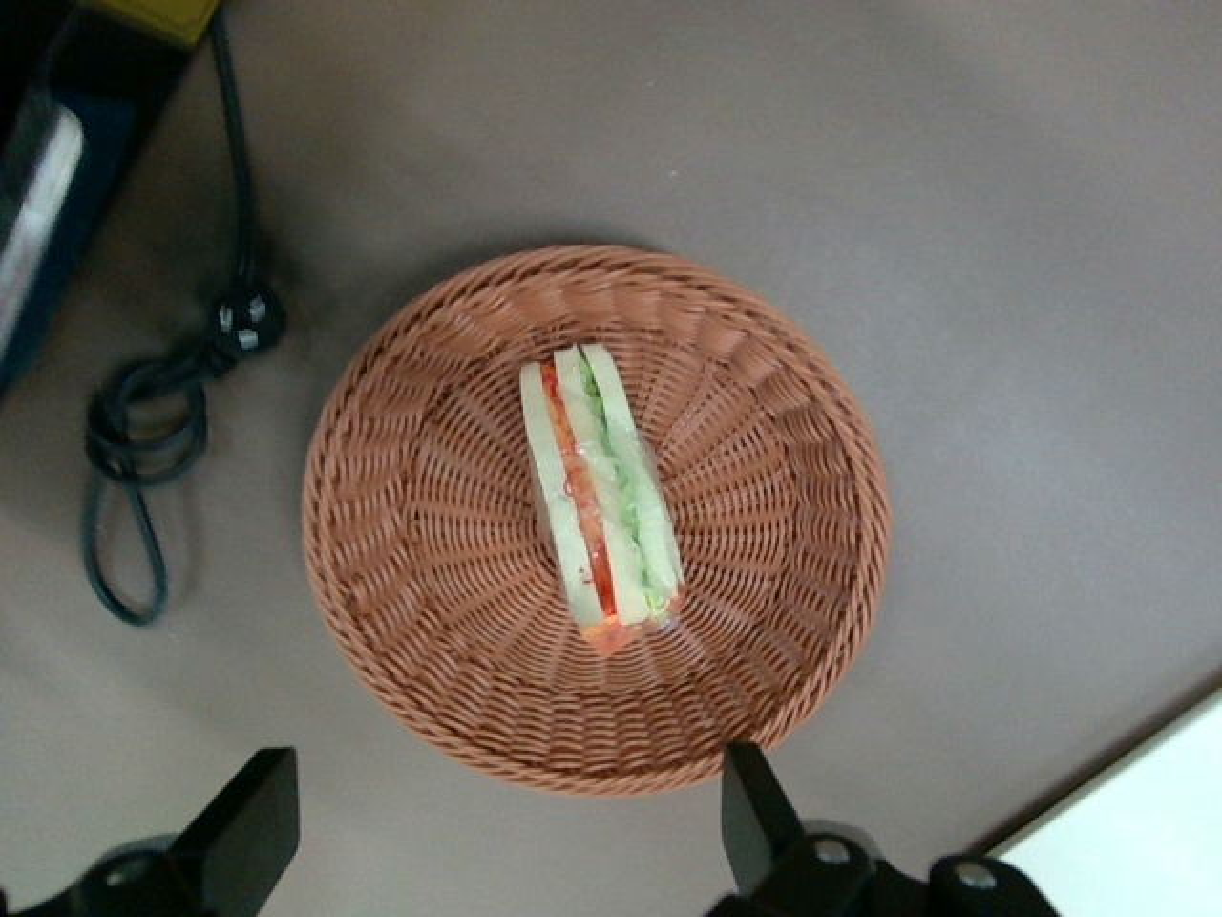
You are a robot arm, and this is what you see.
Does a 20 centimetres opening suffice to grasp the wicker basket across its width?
No.
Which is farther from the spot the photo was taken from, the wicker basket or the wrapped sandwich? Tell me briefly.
The wicker basket, by depth.
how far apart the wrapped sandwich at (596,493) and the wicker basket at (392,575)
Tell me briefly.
I get 15.2 centimetres.
